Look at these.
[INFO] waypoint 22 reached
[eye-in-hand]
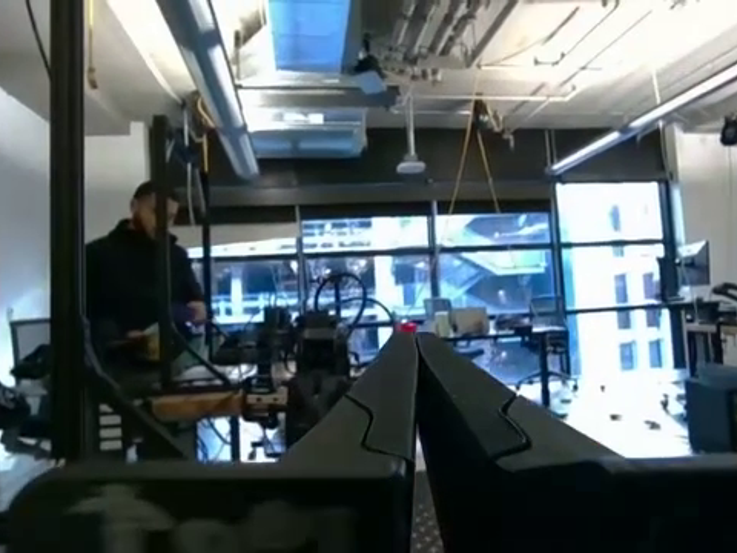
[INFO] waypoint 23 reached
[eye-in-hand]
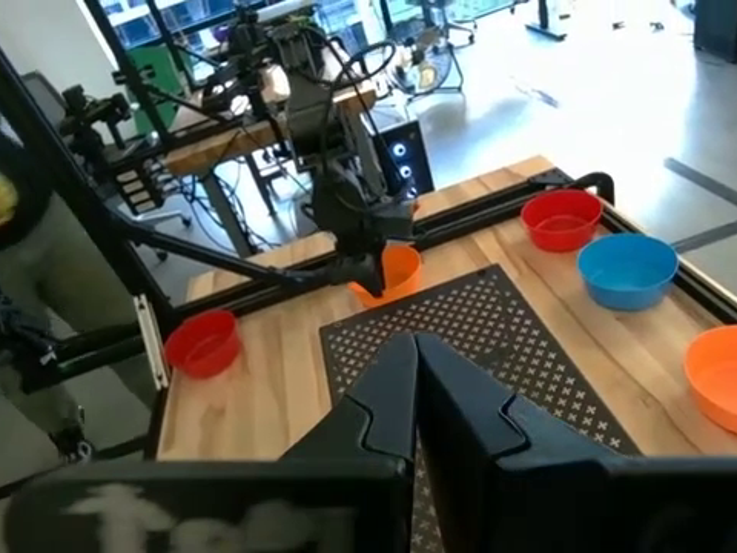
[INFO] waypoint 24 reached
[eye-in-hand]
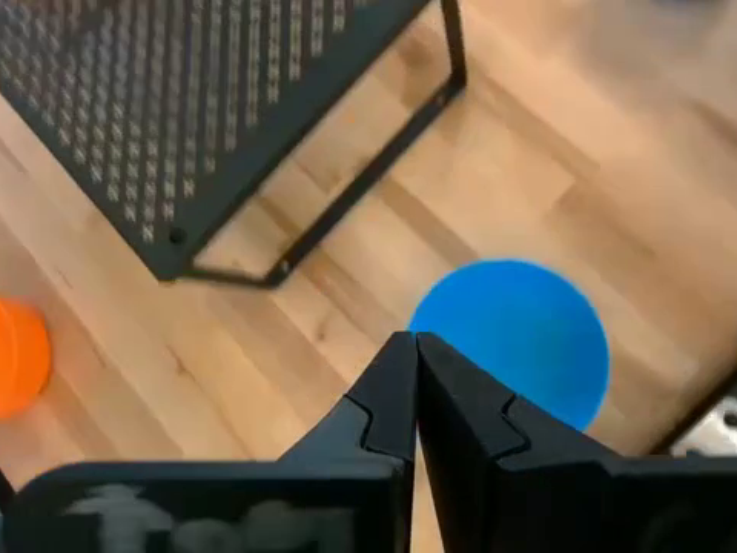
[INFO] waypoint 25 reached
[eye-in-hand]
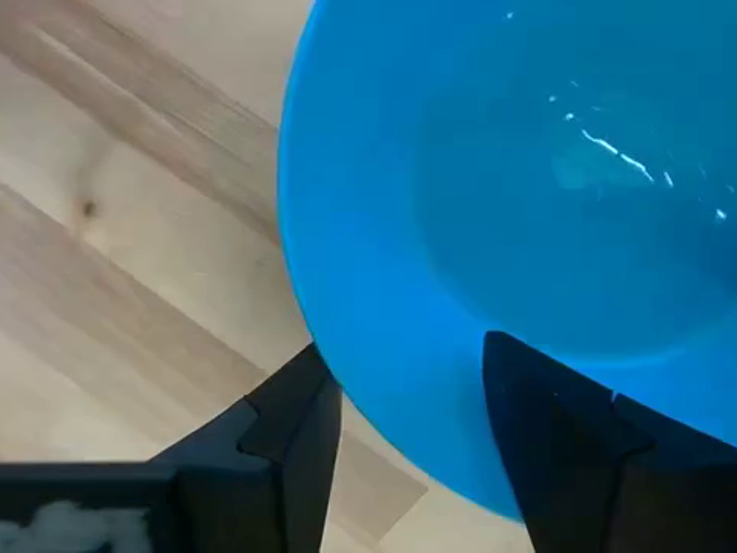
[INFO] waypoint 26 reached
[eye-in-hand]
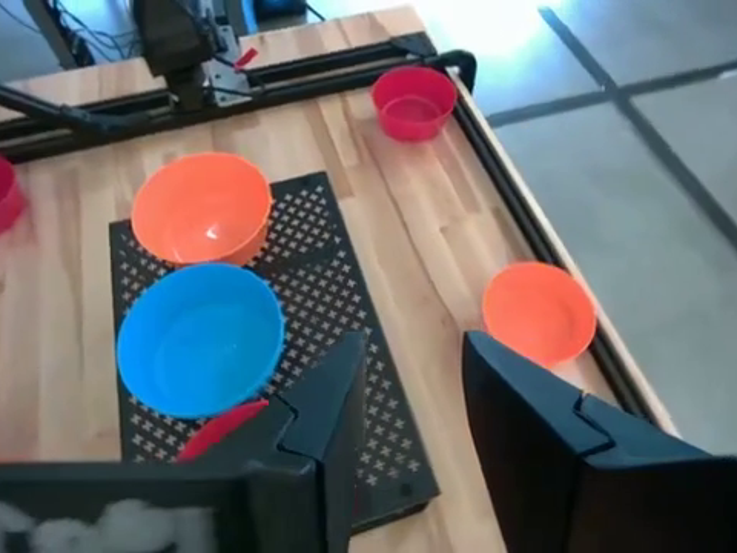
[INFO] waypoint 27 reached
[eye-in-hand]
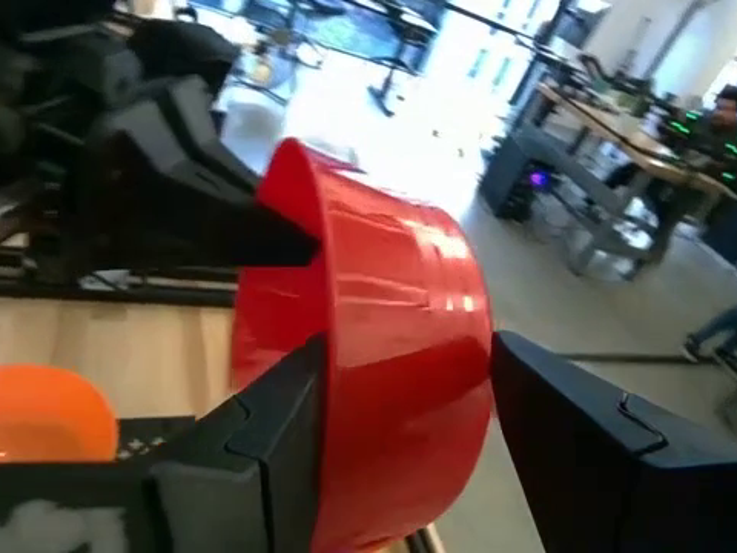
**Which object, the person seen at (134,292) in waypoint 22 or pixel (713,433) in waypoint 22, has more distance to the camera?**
Pixel (713,433) in waypoint 22.

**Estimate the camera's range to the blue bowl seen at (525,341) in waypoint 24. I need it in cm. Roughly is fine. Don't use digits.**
Thirty-three centimetres.

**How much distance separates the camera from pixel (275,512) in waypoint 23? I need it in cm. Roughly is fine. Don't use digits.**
Three centimetres.

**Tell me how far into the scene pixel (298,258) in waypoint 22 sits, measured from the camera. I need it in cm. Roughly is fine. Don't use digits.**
Five hundred six centimetres.

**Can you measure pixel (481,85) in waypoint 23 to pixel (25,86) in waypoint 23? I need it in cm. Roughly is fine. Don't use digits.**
Three hundred ninety-three centimetres.

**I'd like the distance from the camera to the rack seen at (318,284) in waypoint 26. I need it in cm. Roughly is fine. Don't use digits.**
Forty-five centimetres.

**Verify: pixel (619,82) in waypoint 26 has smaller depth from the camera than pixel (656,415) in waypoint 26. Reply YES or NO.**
NO.

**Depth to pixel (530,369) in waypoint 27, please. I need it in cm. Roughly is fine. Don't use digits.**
Nine centimetres.

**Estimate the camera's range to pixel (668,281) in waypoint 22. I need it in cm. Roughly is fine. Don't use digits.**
Four hundred sixty-five centimetres.

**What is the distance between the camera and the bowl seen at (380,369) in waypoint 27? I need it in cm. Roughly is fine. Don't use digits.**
Ten centimetres.

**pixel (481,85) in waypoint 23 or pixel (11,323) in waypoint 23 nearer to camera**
Pixel (11,323) in waypoint 23.

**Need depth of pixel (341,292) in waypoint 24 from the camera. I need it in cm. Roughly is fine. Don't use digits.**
Thirty-seven centimetres.

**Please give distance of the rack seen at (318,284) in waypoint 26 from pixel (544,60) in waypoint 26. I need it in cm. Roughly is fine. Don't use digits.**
Two hundred eight centimetres.

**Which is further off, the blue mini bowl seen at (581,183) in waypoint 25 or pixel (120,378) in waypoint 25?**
Pixel (120,378) in waypoint 25.

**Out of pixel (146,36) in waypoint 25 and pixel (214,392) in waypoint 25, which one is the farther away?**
Pixel (214,392) in waypoint 25.

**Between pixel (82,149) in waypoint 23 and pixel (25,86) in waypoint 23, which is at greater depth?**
Pixel (82,149) in waypoint 23.

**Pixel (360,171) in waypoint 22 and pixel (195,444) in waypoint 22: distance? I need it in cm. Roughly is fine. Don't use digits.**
Three hundred eighty-one centimetres.

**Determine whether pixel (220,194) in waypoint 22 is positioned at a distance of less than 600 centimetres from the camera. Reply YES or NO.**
YES.

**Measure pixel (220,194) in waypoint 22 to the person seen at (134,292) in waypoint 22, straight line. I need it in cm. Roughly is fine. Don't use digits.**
Three hundred fourteen centimetres.

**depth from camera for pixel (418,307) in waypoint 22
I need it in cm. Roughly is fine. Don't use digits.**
Five hundred eight centimetres.

